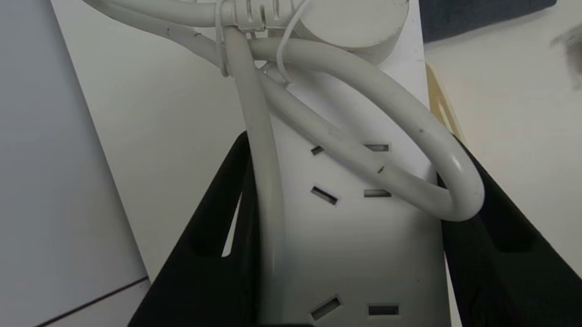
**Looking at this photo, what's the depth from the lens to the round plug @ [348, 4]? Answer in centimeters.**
10.8 cm or so.

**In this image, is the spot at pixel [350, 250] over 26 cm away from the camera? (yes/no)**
no

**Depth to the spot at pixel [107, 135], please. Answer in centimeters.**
Depth: 45.4 cm.

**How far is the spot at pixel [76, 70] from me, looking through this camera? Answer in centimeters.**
That's 46.9 cm.

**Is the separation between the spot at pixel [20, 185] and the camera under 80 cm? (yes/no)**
yes

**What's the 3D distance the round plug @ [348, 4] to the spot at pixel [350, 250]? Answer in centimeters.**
Roughly 6.9 cm in a straight line.

